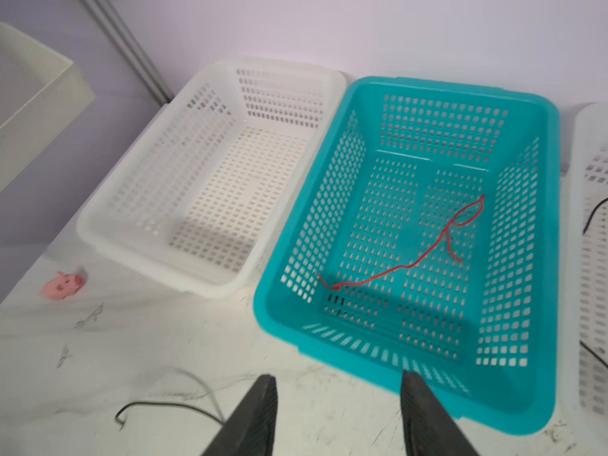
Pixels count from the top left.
Is the teal basket more than 60 cm wide, edge to edge?
no

What's the depth to the pink toy (cm)? Digits only.
40.8

